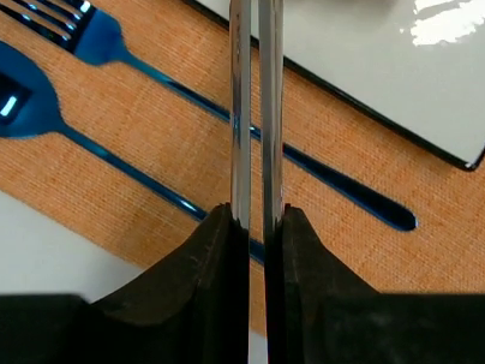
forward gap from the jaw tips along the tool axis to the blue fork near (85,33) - 0.093 meters
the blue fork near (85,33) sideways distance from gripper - left by 0.078 meters
